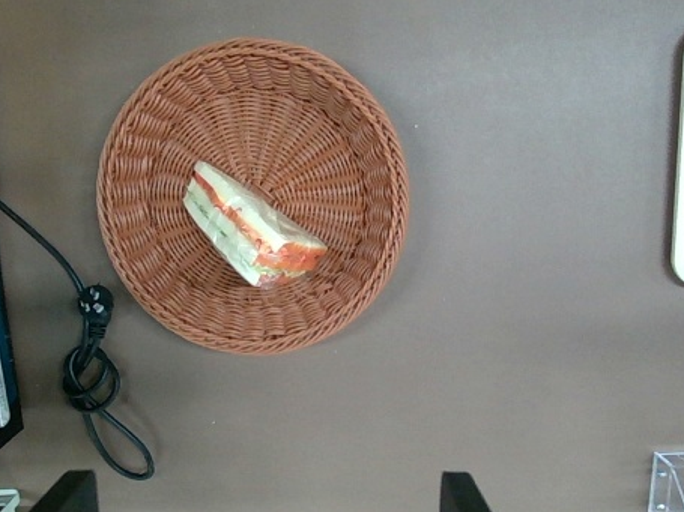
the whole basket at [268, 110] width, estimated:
28.9 centimeters
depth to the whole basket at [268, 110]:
56.5 centimeters
